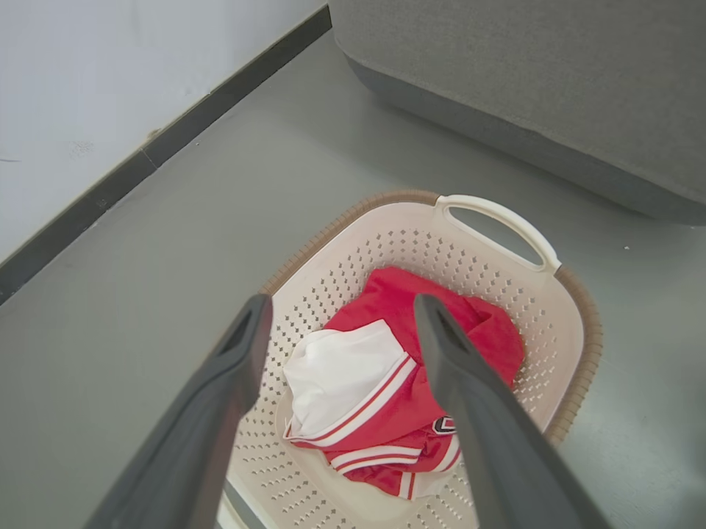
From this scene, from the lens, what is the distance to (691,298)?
17.19 inches

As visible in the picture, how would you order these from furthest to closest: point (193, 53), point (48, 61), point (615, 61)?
1. point (193, 53)
2. point (48, 61)
3. point (615, 61)

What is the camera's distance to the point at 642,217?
1.598 ft

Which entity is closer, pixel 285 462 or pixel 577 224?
pixel 285 462

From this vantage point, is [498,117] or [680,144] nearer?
[680,144]

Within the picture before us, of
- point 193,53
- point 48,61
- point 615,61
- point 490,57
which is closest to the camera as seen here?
point 615,61

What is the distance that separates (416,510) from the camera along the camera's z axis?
0.342 m

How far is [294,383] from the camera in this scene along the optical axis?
397 millimetres

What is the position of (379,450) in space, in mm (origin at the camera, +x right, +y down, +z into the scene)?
(26, 181, 353)

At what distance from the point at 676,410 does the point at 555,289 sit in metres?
0.250

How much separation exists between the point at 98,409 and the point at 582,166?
66.7 centimetres

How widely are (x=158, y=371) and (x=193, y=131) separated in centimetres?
42.1

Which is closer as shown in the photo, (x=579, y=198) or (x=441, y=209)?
(x=441, y=209)

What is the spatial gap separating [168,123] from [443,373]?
2.234ft

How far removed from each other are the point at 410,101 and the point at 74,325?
0.586m

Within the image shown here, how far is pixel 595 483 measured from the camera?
1.201ft

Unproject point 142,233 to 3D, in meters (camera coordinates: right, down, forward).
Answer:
(-0.337, -0.050, 0.570)

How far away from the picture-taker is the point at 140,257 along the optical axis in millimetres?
550

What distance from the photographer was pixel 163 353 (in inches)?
18.80

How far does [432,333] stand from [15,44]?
1.951ft

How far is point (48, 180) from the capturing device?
51.1 centimetres

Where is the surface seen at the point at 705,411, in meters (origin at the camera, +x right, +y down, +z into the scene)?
(0.389, 0.162, 0.384)

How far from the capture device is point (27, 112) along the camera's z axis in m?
0.445
